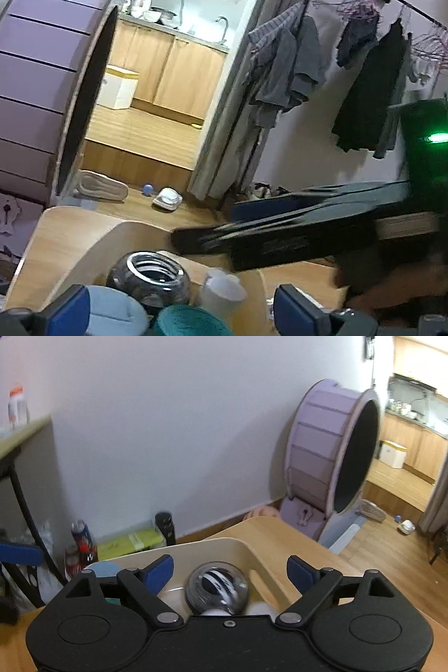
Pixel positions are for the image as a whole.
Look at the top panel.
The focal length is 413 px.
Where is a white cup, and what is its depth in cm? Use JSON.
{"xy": [222, 291], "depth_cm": 29.8}
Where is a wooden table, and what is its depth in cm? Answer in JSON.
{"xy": [55, 234], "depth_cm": 44.1}
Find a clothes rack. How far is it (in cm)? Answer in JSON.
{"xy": [422, 14], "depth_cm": 181.1}
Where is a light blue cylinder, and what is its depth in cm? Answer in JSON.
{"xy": [113, 323], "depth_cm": 21.2}
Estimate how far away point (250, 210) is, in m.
0.31
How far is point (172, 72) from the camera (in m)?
3.50
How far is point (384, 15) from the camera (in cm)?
184.0
